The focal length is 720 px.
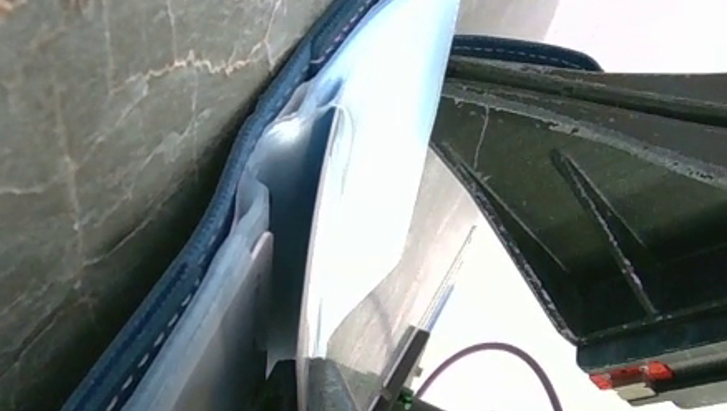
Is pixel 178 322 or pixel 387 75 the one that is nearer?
pixel 178 322

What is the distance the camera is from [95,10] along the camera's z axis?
63 mm

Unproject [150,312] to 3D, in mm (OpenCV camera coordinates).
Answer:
(-27, 13, 87)

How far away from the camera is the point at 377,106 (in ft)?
0.494

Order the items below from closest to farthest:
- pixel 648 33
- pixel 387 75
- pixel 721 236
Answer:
1. pixel 387 75
2. pixel 721 236
3. pixel 648 33

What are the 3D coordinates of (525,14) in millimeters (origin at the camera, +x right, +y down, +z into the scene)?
(86, -102, 406)

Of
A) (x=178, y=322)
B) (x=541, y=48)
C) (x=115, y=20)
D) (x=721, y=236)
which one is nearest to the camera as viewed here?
(x=115, y=20)

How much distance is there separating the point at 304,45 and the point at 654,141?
89mm

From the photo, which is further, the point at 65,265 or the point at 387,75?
the point at 387,75

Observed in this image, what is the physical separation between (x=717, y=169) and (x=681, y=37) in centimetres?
53.6

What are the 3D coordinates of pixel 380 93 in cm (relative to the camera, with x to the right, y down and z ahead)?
(0.3, -2.2, 14.9)

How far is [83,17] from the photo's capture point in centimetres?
6.2

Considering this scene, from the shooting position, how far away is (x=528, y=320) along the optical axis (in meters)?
0.762

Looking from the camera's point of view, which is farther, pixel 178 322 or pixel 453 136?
pixel 453 136

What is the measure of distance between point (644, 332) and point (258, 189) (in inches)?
4.85

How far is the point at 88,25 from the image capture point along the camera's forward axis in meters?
0.063

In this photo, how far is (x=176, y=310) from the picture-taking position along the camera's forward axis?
8.9cm

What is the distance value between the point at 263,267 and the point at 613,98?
4.00 inches

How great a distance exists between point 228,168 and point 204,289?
0.66 inches

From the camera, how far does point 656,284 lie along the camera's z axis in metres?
0.184

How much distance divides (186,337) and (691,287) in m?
0.136

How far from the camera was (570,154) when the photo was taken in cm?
17.5

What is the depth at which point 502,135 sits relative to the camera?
177 millimetres
